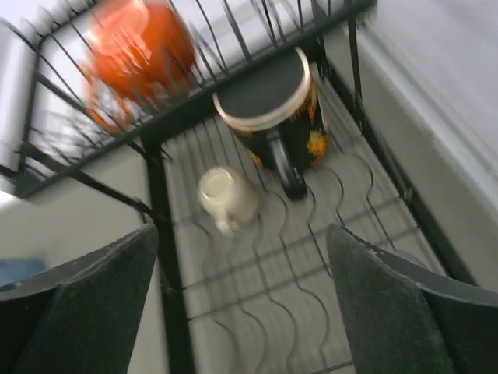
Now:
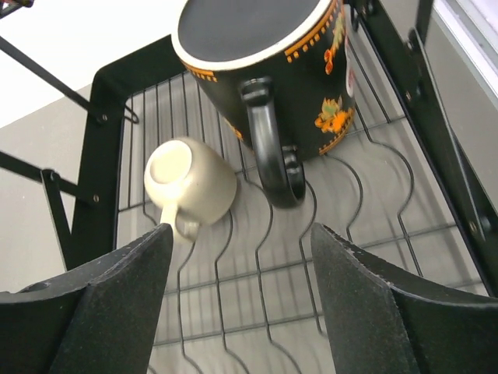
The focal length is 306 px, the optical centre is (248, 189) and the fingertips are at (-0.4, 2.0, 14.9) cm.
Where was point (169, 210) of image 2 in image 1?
[220, 215]
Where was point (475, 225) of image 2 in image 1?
[406, 193]
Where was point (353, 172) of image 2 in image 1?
[335, 174]
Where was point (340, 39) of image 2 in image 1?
[315, 99]
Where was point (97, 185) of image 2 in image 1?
[159, 207]
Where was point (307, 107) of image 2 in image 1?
[301, 138]
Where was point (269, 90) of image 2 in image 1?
[279, 131]
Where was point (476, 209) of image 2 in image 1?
[405, 185]
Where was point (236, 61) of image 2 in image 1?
[260, 118]
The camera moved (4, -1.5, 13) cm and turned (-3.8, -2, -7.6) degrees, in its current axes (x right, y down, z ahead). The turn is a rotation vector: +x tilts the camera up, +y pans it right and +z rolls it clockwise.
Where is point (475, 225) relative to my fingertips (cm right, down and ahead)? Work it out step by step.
Match in image 1: (406, 193)
Lens distortion: small
Without the rotation = (406, 193) rotated by (3.8, 2, 7.6) degrees = (419, 195)
Parallax in x = 419 - 475 = -56 px
Pixels from centre = 419 - 248 = 171 px
Depth = (focal length · move right - pixels from centre · move ahead) / parallax = (306 · 4 - 171 · 13) / (-56) = (1224 - 2223) / (-56) = -999 / (-56) = 17.8 cm
Right of the camera = (x - centre x) · depth / focal length = (475 - 248) · 17.8 / 306 = 13.2 cm
Down from the camera = (y - centre y) · depth / focal length = (225 - 189) · 17.8 / 306 = 2.1 cm
From the fingertips = (right, down, depth) - fingertips = (13.2, 2.1, 17.8) - (-0.4, 2.0, 14.9) = (13.6, 0.1, 2.9) cm
If I closed now, would that point be between the fingertips? no
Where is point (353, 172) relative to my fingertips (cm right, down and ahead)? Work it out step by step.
Match in image 1: (335, 174)
Lens distortion: small
Without the rotation = (335, 174) rotated by (3.8, 2, 7.6) degrees = (350, 166)
Parallax in y = 166 - 172 = -6 px, too small to triangulate
Depth by eye ≈ 24.6 cm
Right of the camera = (x - centre x) · depth / focal length = (353 - 248) · 24.6 / 306 = 8.4 cm
Down from the camera = (y - centre y) · depth / focal length = (172 - 189) · 24.6 / 306 = -1.4 cm
From the fingertips = (right, down, depth) - fingertips = (8.4, -1.4, 24.6) - (-0.4, 2.0, 14.9) = (8.8, -3.4, 9.7) cm
If I closed now, would that point be between the fingertips? no
